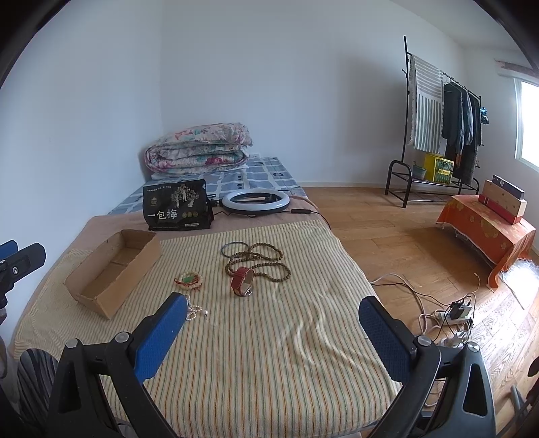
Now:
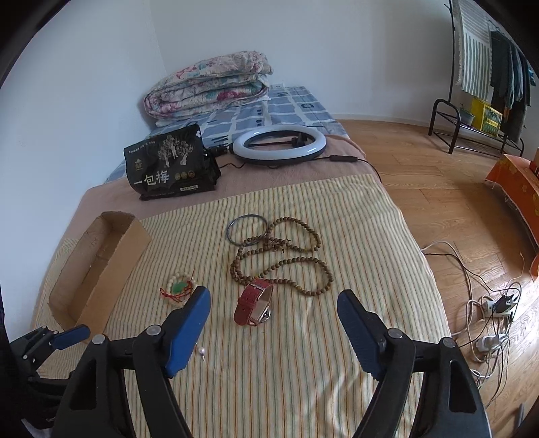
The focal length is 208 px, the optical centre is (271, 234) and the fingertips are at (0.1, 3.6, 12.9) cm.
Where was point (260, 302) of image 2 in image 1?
[245, 284]
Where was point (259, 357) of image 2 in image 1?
[245, 314]
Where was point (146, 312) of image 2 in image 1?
[161, 295]
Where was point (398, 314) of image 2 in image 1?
[336, 290]
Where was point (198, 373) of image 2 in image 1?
[202, 328]
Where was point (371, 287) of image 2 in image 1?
[316, 277]
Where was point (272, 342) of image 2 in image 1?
[253, 305]
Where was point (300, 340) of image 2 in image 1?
[272, 303]
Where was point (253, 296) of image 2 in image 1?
[239, 279]
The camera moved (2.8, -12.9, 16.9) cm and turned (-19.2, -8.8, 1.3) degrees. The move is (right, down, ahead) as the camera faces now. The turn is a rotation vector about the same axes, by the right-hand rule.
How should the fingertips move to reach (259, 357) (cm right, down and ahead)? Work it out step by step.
In image 1: (245, 314)
Lens distortion: too large to triangulate
Depth by eye ≈ 21.8 cm
Right of the camera ≈ -1.4 cm
Down from the camera ≈ 14.9 cm
From the fingertips = (right, down, depth) − fingertips = (-1.4, 14.9, 21.8) − (0.1, 3.6, 12.9) = (-1.5, 11.3, 8.9) cm
Would closing now pinch that exact spot? no
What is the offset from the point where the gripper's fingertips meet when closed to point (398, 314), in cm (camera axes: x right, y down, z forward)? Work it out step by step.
In image 1: (336, 290)
Lens distortion: too large to triangulate
Depth by eye ≈ 22.1 cm
Right of the camera ≈ 16.8 cm
Down from the camera ≈ 10.7 cm
From the fingertips = (right, down, depth) − fingertips = (16.8, 10.7, 22.1) − (0.1, 3.6, 12.9) = (16.7, 7.1, 9.2) cm
Would closing now pinch that exact spot? no
